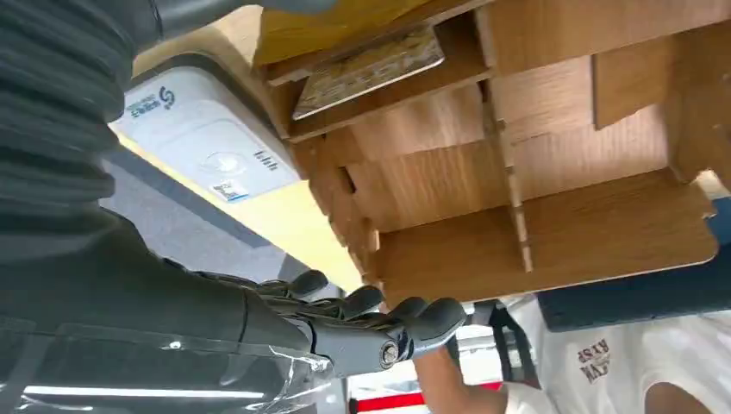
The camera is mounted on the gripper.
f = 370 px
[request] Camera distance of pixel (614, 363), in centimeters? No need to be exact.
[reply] 72 centimeters or so.
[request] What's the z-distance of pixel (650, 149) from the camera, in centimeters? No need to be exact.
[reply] It's roughly 21 centimeters from the lens.
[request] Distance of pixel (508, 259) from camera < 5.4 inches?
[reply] No.
